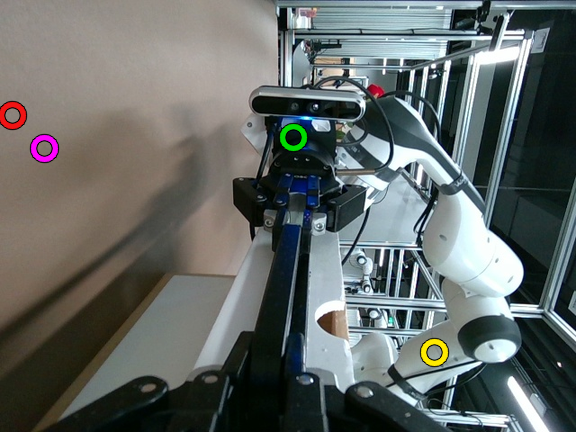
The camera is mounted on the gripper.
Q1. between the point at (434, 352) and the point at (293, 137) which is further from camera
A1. The point at (434, 352) is further.

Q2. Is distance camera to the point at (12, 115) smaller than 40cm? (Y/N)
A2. Y

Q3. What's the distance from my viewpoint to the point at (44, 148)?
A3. Depth: 22.3cm.

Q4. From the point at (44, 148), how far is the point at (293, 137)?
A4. ~21.2cm

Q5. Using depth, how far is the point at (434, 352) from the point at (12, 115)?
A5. Somewhere around 81.5cm.

